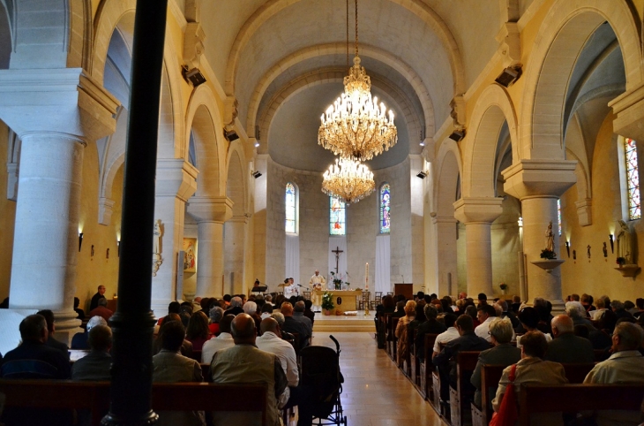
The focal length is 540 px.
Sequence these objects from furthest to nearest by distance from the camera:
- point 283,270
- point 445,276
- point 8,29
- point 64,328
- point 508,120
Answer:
point 283,270 > point 445,276 > point 508,120 > point 8,29 > point 64,328

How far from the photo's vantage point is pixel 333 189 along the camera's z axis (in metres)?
16.1

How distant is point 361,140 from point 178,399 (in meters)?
9.27

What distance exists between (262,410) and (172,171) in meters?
7.35

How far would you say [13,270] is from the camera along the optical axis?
18.5 feet

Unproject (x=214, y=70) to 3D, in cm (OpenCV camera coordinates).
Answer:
(-267, -355, 1343)

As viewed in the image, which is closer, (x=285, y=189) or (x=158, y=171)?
(x=158, y=171)

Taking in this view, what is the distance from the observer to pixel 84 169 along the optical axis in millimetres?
13992

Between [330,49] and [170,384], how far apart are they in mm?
17246

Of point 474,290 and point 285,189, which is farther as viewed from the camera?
point 285,189

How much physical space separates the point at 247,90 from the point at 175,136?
8.00m

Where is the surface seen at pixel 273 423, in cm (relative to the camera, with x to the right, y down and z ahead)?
(-34, 148, 379)

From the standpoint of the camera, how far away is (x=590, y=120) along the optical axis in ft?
52.5

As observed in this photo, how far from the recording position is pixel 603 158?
15.9m

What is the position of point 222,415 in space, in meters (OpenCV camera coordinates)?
(-0.67, 1.36, 3.64)

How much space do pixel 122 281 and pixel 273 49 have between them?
53.8 feet

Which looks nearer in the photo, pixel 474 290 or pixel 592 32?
pixel 592 32

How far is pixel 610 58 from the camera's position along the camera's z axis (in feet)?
41.9

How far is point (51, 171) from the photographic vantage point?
5.72 metres

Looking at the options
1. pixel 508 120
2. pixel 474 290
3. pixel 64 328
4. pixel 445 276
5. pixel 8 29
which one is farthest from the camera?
pixel 445 276

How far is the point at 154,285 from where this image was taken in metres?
9.80

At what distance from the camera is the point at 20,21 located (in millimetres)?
5773

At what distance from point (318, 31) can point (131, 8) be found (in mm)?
11679
